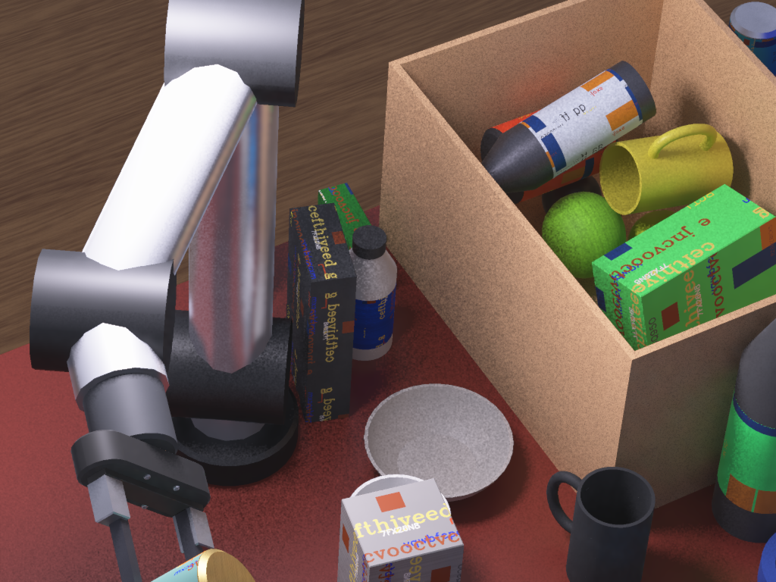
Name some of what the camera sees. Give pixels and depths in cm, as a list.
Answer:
- mug [664, 169]: 259.2 cm

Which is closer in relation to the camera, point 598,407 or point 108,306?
point 108,306

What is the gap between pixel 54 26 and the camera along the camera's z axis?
393.0 cm

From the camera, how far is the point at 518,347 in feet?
8.260

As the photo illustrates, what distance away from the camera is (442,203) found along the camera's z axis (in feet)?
8.394

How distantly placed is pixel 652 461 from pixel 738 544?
0.112m

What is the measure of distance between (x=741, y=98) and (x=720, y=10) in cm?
142.0

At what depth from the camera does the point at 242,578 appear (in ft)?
6.745

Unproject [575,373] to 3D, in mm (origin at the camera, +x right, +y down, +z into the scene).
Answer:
(158, 70, 2432)

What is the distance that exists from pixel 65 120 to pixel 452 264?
132.5 cm

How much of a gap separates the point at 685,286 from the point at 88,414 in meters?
0.631

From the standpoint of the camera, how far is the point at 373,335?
258.6 cm

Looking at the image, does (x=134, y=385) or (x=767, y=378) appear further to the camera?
(x=767, y=378)

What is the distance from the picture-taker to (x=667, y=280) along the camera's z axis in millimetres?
2514

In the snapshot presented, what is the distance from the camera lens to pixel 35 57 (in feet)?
12.748

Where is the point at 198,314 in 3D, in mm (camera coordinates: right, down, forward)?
(-158, 19, 2398)

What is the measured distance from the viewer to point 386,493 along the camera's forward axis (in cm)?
224.8

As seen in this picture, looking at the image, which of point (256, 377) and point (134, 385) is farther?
point (256, 377)
